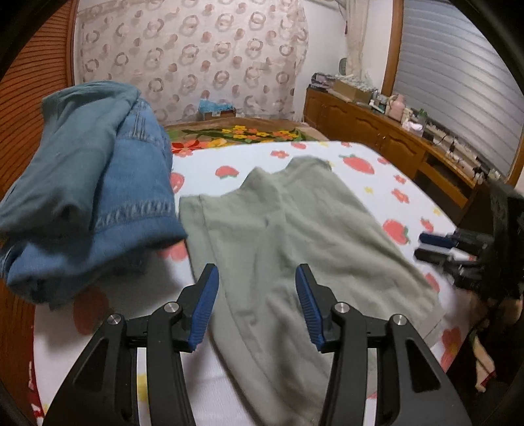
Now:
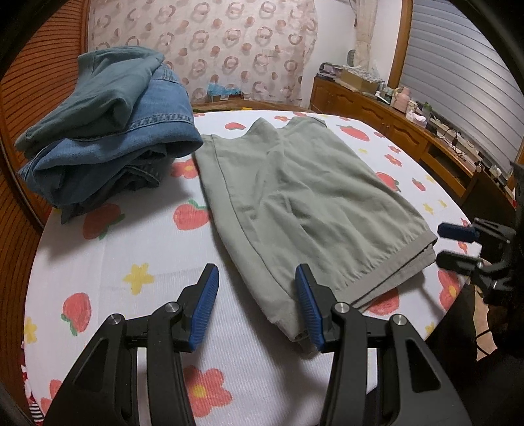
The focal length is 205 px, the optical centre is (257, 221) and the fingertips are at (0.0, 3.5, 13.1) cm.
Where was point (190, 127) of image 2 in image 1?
[168, 222]
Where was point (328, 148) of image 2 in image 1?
[334, 202]
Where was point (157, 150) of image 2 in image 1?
[132, 253]
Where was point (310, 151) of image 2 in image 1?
[313, 209]
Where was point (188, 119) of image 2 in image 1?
[166, 207]
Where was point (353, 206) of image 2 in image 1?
[362, 288]
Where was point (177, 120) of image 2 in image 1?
[150, 215]
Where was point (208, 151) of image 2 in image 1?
[196, 221]
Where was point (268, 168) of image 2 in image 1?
[267, 247]
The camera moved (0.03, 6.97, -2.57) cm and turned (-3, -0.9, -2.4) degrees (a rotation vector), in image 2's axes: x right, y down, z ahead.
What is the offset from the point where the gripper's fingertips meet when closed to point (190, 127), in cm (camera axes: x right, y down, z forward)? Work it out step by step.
In image 1: (168, 222)
Lens distortion: too large to triangulate
Depth by eye ≈ 15.2 cm
Right of the camera ≈ -5.6 cm
Down from the camera ≈ -7.8 cm
Offset = (right, down, depth) − fingertips = (-5.6, -7.8, 15.2) − (0.0, 3.5, 13.1) = (-5.6, -11.3, 2.1) cm
If I closed now, would that point be between the fingertips? no
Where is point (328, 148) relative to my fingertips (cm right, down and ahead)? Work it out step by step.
In image 1: (334, 202)
Lens distortion: too large to triangulate
Depth by eye ≈ 25.3 cm
Right of the camera ≈ 9.7 cm
Down from the camera ≈ -9.9 cm
Offset = (right, down, depth) − fingertips = (9.7, -9.9, 25.3) − (0.0, 3.5, 13.1) = (9.7, -13.4, 12.2) cm
If I closed now, would that point be between the fingertips? no
